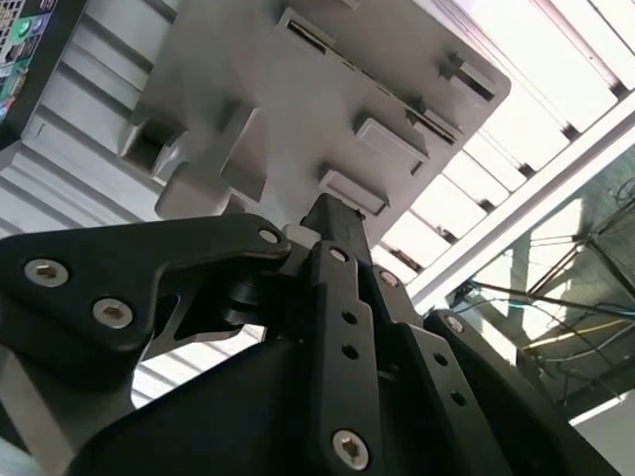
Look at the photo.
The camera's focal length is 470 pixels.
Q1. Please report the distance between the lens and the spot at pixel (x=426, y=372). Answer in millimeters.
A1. Maybe 89 millimeters.

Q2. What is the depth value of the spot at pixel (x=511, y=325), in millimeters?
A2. I'd say 1466 millimeters.

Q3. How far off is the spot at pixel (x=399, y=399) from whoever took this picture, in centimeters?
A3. That's 9.0 centimeters.

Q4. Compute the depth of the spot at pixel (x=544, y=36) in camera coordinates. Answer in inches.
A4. 12.5 inches, roughly.

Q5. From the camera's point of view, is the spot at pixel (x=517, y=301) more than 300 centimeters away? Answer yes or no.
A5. no

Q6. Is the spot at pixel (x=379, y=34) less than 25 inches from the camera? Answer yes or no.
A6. yes

